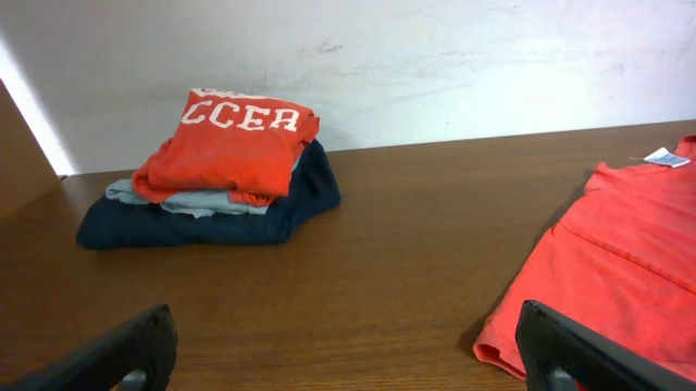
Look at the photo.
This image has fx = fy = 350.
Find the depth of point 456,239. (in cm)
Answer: Approx. 38.6 centimetres.
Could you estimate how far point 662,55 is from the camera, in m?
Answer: Approx. 0.542 metres.
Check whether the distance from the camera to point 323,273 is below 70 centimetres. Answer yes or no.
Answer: Yes.
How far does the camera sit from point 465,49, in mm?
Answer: Approx. 543 millimetres.
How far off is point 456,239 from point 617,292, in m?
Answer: Approx. 0.147 metres.
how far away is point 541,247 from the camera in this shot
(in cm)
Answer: Approx. 35.9 centimetres.
